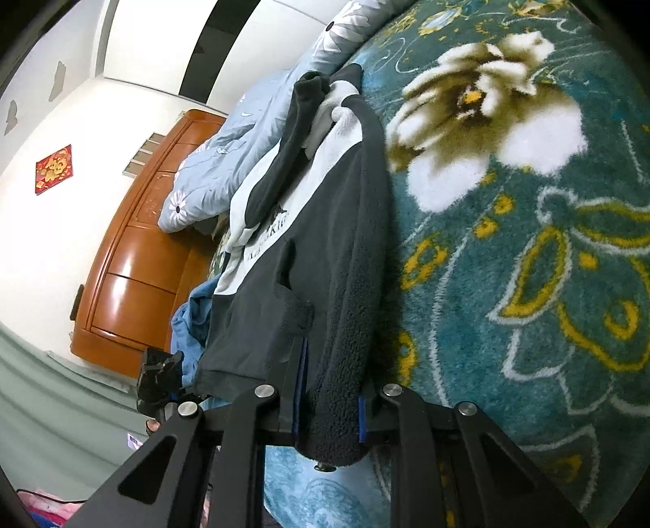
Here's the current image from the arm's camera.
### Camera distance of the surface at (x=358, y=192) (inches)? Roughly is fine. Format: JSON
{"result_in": 6}

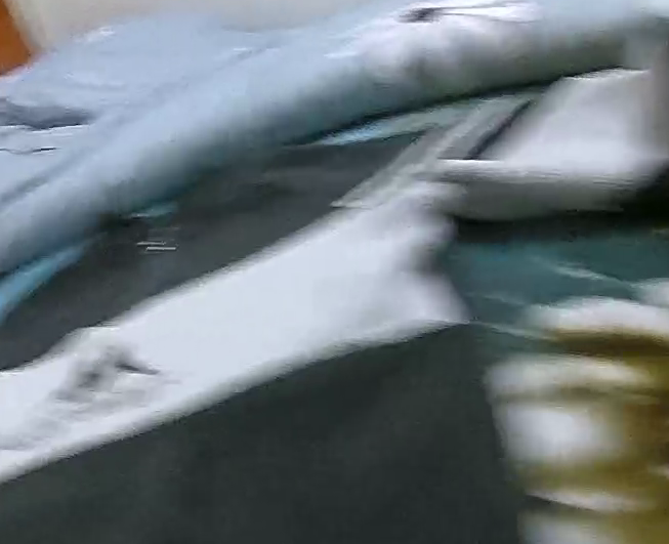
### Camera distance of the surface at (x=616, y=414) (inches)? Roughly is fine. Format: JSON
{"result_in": 7}

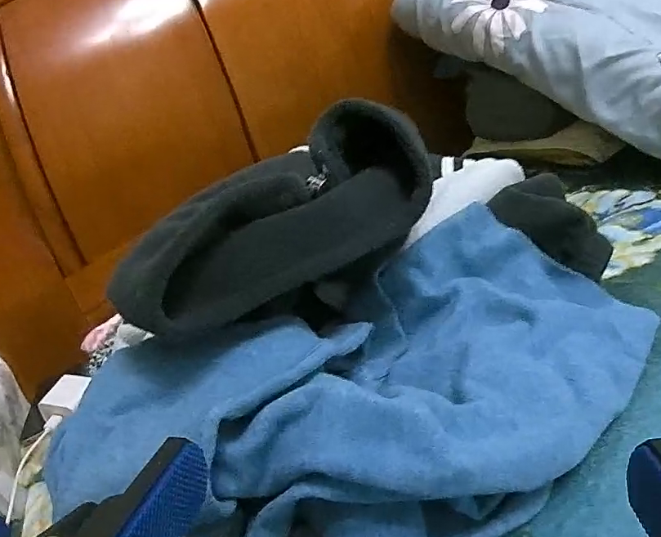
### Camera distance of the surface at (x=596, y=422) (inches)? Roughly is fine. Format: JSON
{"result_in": 7}

